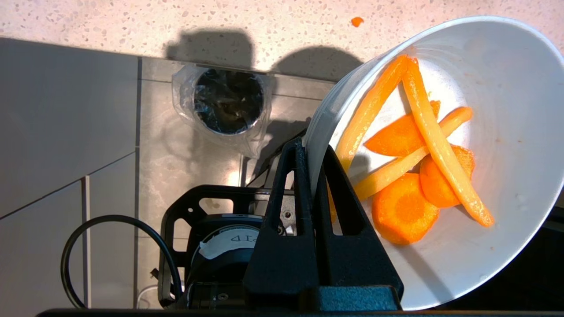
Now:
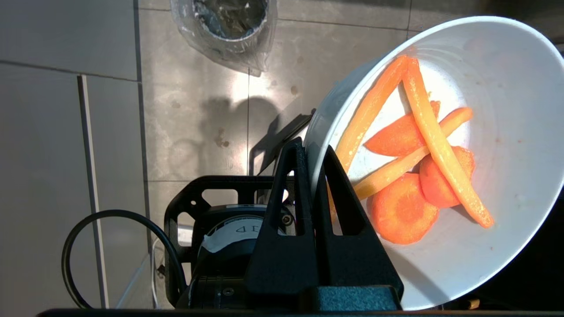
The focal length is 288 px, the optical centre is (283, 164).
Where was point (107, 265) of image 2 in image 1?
out of view
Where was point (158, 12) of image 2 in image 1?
[160, 84]
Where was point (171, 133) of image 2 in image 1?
[164, 194]
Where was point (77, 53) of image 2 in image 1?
[82, 161]
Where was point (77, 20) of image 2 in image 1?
[85, 130]
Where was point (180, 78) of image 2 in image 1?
[177, 144]
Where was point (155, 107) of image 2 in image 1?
[150, 169]
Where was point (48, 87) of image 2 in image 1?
[55, 207]
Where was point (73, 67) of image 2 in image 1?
[78, 175]
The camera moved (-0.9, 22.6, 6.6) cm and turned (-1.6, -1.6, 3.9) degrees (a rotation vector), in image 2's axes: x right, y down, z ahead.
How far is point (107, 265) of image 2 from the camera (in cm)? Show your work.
Same point in image 1: out of view, so can't triangulate
Estimated depth ≈ 71.0 cm
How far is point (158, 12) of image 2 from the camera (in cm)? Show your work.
Same point in image 1: (160, 84)
Lens distortion: small
Corrected for the turn = (160, 84) rotated by (1.6, 1.6, -3.9) degrees = (163, 85)
Shift in y = 85 - 12 = 73 px
Pixels from centre = 85 - 164 = -79 px
Depth = (focal length * move down - pixels from centre * move ahead) / shift = (288 * 22.6 - (-79) * 6.6) / 73 = (6508.8 - (-521.4)) / 73 = 7030.2 / 73 = 96.3 cm
